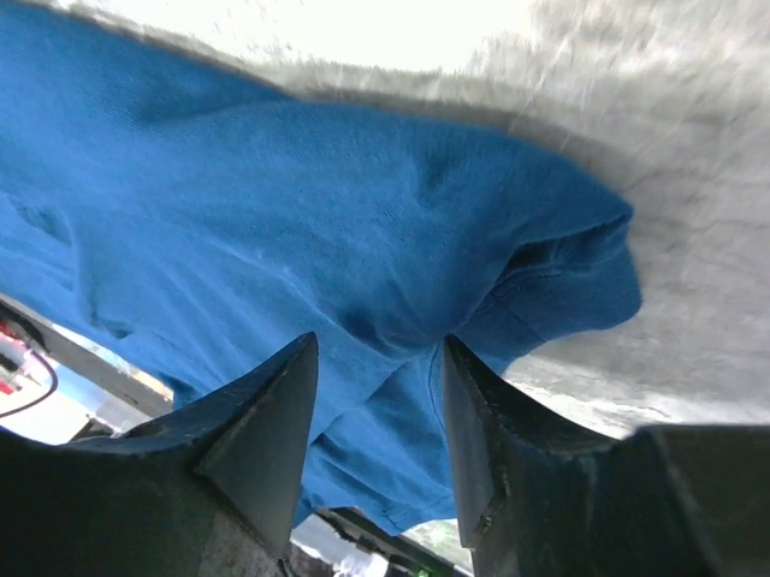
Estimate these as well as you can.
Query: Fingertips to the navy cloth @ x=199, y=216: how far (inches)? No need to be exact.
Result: 3
